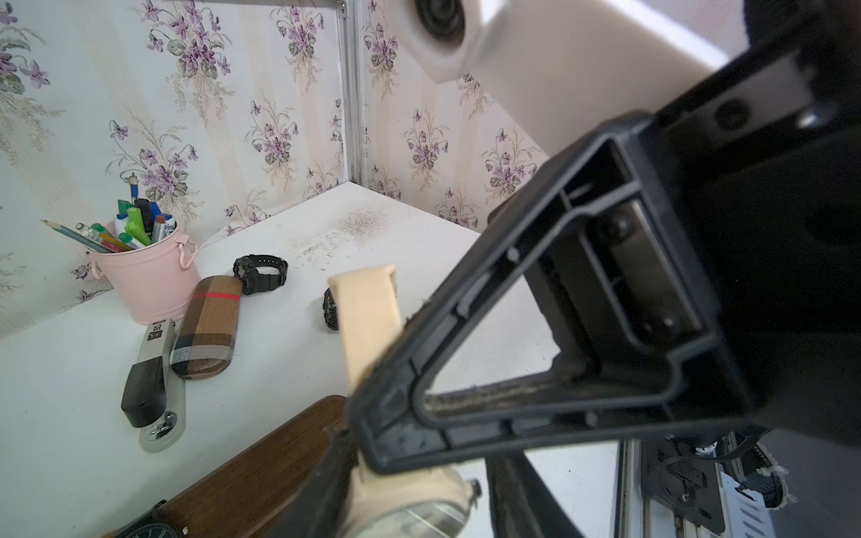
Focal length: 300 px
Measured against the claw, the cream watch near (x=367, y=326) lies left.
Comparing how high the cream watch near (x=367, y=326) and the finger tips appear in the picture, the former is higher.
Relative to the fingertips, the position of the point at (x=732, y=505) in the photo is lower.
